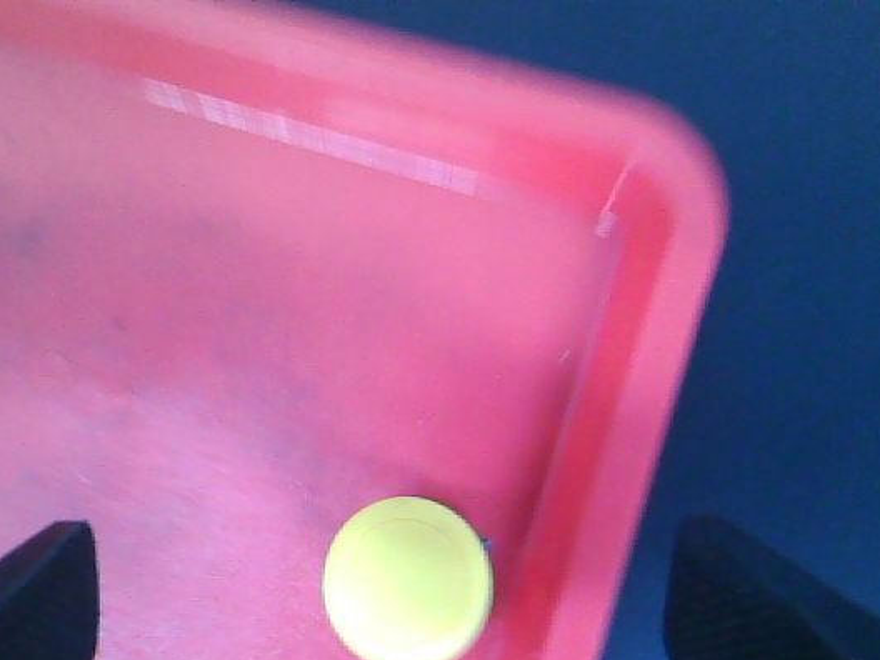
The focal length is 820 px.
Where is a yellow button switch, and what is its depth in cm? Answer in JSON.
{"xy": [409, 574], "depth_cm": 19.6}
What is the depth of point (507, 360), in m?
0.280
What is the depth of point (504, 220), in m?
0.290
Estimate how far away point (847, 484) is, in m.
0.262
